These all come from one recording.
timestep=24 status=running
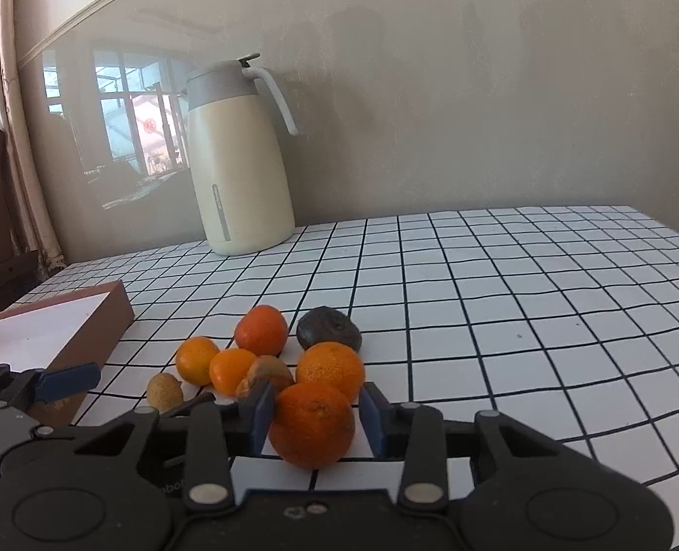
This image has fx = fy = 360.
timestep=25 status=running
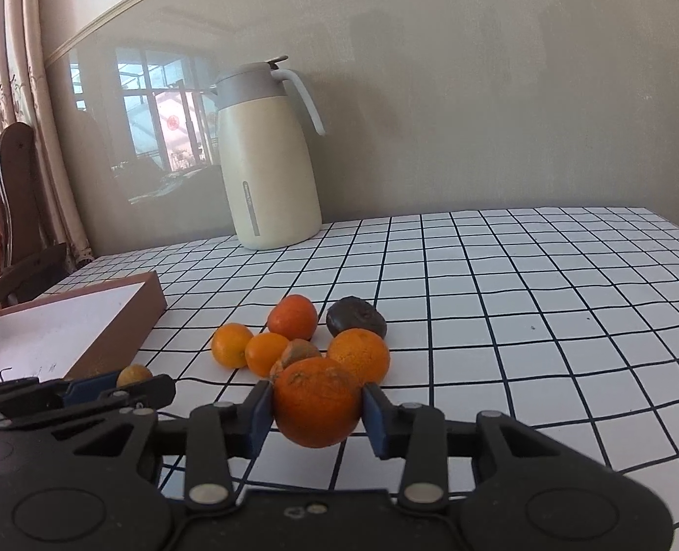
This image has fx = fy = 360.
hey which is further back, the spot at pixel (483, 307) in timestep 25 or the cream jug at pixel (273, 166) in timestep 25 the cream jug at pixel (273, 166) in timestep 25
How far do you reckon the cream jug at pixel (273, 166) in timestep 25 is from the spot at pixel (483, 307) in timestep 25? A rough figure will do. 33 cm
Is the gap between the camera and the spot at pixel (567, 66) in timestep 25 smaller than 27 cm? no
